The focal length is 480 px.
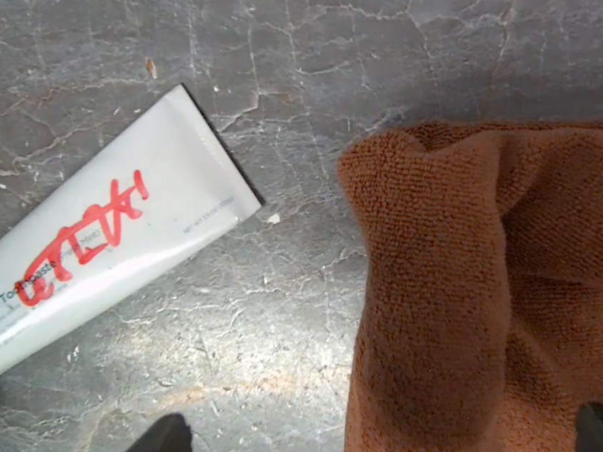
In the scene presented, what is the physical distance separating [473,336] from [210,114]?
114mm

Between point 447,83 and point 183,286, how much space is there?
11.7 centimetres

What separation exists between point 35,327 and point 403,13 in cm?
16.1

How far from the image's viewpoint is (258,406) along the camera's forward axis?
0.612 ft

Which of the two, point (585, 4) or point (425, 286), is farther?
point (585, 4)

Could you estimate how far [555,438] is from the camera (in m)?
0.13

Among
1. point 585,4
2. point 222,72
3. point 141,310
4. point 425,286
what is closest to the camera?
point 425,286

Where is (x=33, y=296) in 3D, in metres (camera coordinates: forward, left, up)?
(0.183, 0.089, -0.021)

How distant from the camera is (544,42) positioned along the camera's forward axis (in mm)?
144

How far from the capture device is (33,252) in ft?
0.60

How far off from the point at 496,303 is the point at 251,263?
91 millimetres

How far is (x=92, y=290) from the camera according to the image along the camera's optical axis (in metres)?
0.18

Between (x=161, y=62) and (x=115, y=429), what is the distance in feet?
0.42

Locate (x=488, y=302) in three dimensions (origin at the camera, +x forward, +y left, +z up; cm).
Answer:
(11.6, -4.8, -1.8)

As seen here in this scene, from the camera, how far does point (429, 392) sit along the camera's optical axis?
0.12 metres

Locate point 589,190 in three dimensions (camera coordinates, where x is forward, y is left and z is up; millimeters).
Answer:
(114, -75, 9)

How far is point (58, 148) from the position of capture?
19.1 cm

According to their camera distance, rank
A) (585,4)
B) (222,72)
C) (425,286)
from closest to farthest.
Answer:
(425,286), (585,4), (222,72)

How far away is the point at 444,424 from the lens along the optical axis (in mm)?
120

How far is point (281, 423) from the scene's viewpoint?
0.18 metres

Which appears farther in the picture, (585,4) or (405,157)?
(585,4)

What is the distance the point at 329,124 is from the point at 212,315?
78mm
